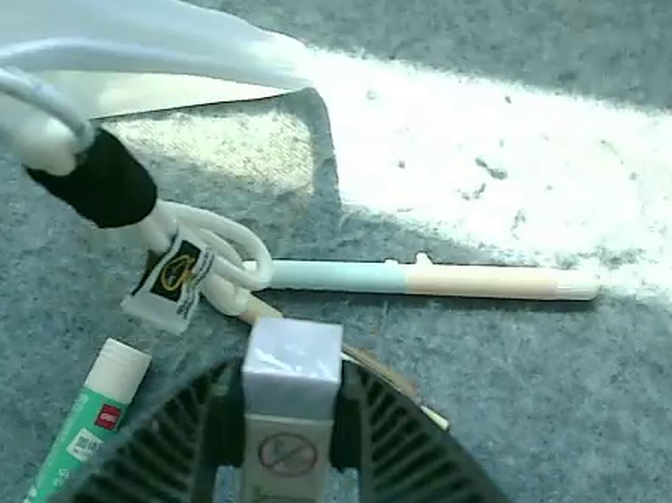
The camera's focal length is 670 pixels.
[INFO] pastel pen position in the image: (x=427, y=279)
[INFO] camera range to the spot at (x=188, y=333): 283 millimeters.
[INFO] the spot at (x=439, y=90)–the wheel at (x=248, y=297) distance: Not in view.
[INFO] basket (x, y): Basket not found.
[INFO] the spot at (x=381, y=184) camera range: 291 millimeters.
